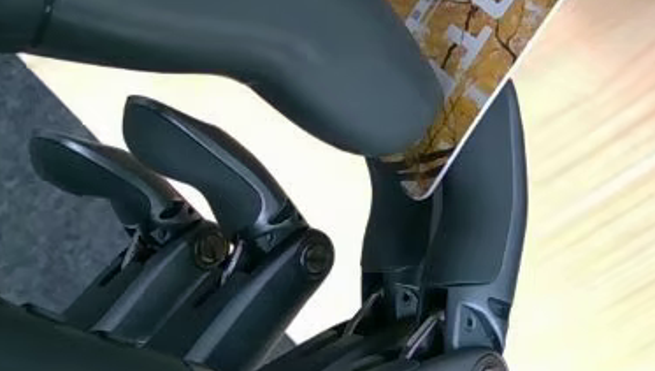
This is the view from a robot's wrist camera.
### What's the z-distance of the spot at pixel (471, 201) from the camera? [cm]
Measured from the camera, the spot at pixel (471, 201) is 13.1 cm away.

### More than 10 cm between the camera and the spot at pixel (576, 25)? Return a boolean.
true

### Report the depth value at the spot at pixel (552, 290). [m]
From the viewpoint of this photo, the spot at pixel (552, 290) is 0.298 m away.

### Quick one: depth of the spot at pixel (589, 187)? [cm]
The estimated depth of the spot at pixel (589, 187) from the camera is 27.8 cm.

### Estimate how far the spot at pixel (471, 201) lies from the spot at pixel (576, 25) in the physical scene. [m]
Between the spot at pixel (576, 25) and the spot at pixel (471, 201), the distance is 0.149 m.

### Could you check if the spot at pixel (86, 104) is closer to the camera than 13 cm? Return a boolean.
false

